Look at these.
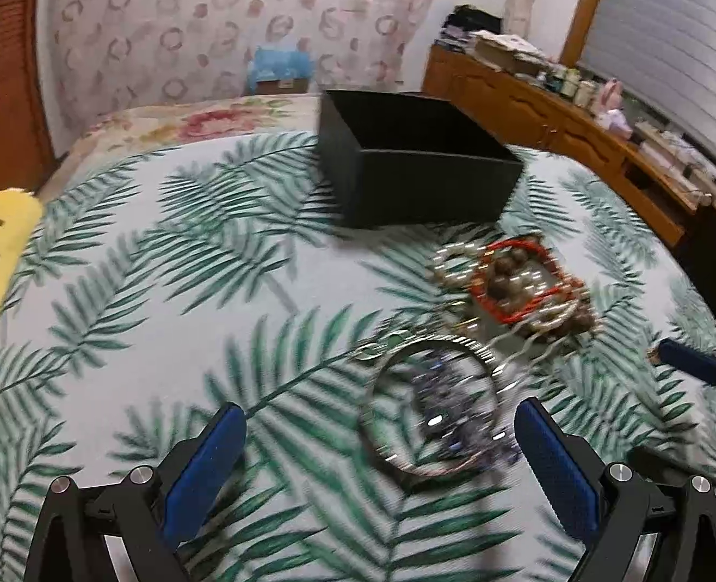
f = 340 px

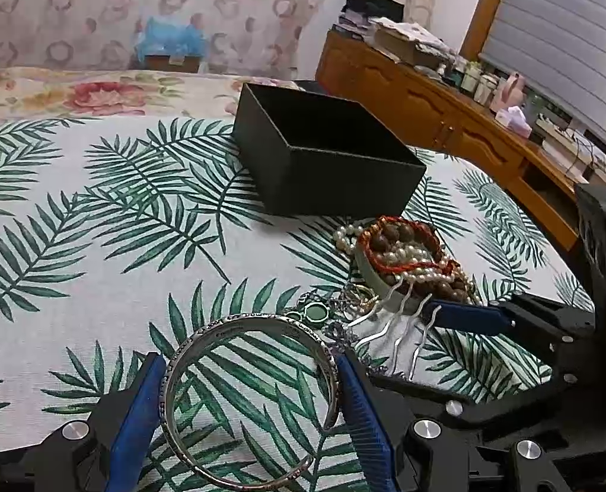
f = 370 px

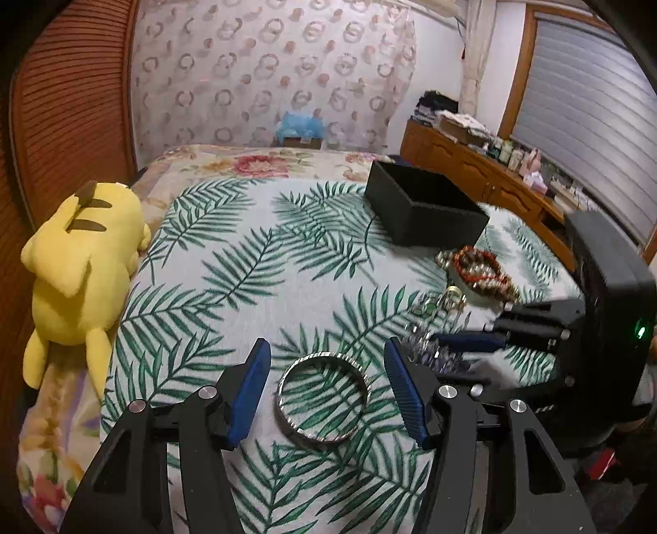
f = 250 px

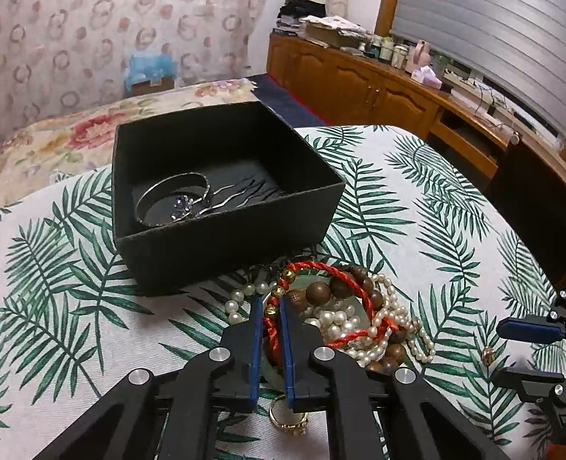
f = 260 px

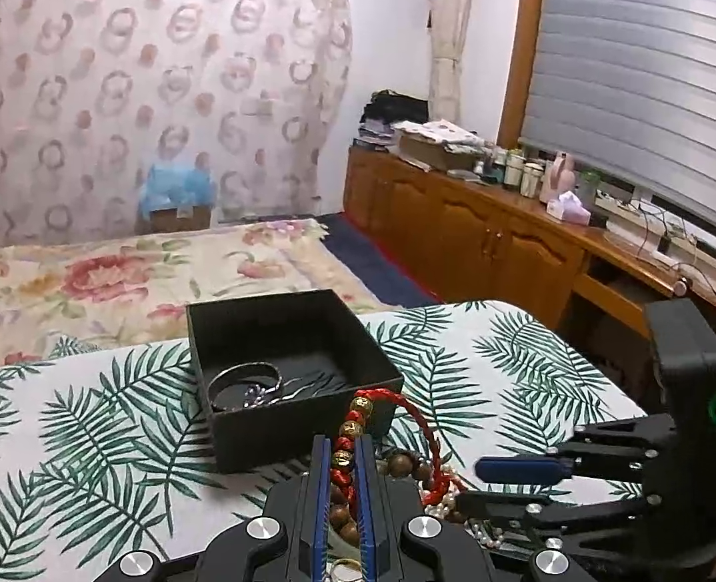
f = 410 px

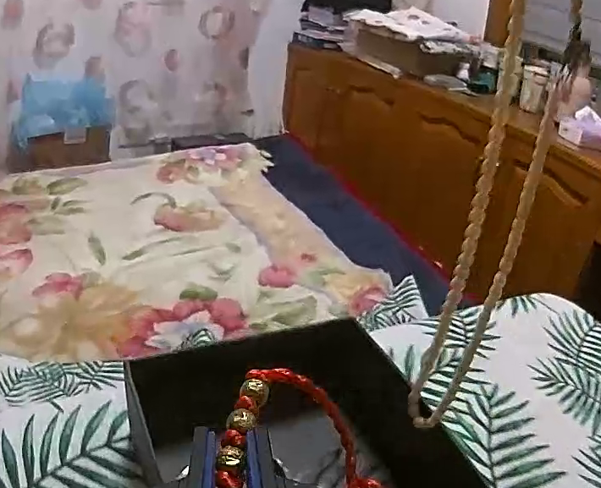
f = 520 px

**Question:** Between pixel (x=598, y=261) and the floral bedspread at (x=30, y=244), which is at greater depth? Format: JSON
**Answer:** {"value": "pixel (x=598, y=261)"}

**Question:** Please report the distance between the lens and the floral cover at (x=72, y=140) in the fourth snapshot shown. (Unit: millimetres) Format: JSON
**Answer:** {"value_mm": 727}

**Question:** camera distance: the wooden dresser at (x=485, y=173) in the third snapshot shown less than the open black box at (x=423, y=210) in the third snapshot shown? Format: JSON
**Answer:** {"value": false}

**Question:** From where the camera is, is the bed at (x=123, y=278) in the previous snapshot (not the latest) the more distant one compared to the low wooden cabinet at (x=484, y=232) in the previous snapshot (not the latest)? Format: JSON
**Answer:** {"value": false}

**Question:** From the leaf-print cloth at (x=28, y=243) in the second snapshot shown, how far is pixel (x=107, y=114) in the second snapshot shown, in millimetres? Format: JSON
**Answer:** {"value_mm": 904}

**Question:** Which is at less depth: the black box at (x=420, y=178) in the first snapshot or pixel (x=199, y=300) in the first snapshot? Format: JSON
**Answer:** {"value": "pixel (x=199, y=300) in the first snapshot"}

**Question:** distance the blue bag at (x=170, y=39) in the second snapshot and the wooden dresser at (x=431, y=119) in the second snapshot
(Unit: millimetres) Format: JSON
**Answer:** {"value_mm": 1412}

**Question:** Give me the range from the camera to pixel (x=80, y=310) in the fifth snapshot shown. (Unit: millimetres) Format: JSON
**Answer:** {"value_mm": 847}

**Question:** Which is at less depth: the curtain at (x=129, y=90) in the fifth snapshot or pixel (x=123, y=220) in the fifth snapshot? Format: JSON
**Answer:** {"value": "curtain at (x=129, y=90) in the fifth snapshot"}

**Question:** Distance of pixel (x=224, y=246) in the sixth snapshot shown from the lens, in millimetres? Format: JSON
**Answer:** {"value_mm": 1007}

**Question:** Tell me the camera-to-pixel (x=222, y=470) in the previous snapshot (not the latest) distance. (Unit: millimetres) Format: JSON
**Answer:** {"value_mm": 233}

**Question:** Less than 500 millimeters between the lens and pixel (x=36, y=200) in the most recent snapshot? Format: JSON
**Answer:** {"value": false}

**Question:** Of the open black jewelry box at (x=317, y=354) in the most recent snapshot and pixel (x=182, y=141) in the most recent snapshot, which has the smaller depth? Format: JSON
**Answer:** {"value": "open black jewelry box at (x=317, y=354) in the most recent snapshot"}

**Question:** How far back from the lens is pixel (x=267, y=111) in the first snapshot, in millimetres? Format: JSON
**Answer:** {"value_mm": 1059}

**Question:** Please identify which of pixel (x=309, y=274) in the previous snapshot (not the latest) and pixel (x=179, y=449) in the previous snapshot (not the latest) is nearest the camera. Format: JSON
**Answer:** {"value": "pixel (x=179, y=449) in the previous snapshot (not the latest)"}

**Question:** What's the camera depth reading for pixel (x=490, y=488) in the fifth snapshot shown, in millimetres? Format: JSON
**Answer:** {"value_mm": 258}

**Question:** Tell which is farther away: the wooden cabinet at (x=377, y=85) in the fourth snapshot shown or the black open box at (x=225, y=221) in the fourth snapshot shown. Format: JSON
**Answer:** {"value": "wooden cabinet"}

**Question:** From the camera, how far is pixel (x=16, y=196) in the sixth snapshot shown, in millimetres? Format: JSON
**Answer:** {"value_mm": 1078}

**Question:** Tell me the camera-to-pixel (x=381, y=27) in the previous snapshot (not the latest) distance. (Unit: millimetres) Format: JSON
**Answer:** {"value_mm": 2039}

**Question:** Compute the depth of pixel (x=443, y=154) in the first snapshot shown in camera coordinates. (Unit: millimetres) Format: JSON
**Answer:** {"value_mm": 186}

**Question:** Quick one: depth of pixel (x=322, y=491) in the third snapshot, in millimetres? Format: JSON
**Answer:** {"value_mm": 108}

